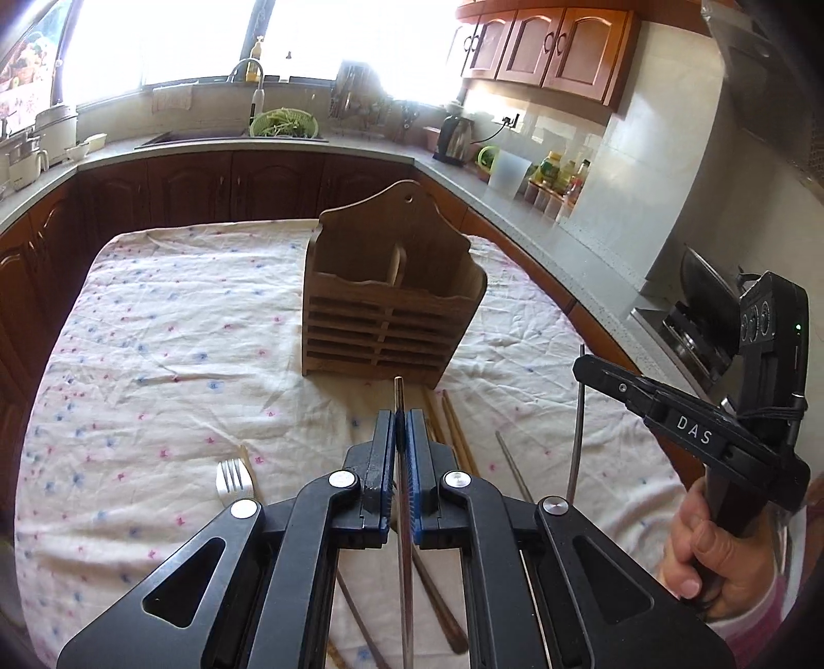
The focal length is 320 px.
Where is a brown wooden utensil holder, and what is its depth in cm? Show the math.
Pixel: (393, 282)
Edge pixels: (305, 272), (484, 290)
Apparent span = √((484 − 305)² + (290 − 272)²) = 180 px
Actual span ≈ 14.4 cm
Distance from the camera = focal length × actual span ÷ apparent span = 320 × 14.4 ÷ 180 = 25.6 cm
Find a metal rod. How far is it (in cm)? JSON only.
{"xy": [519, 479], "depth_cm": 27.0}
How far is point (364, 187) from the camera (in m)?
1.180
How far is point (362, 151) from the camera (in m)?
1.068
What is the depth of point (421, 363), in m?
0.305
